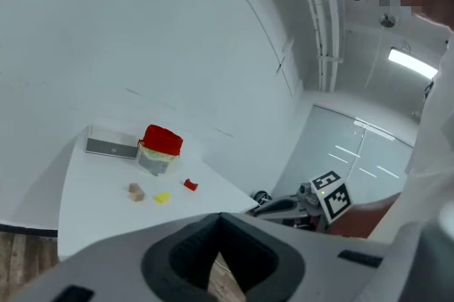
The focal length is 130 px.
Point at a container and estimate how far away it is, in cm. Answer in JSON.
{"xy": [160, 145], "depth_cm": 53.1}
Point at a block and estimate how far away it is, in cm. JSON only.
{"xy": [161, 198], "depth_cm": 43.2}
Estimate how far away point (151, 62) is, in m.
0.575
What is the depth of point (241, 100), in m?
1.153
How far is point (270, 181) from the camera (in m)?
2.459
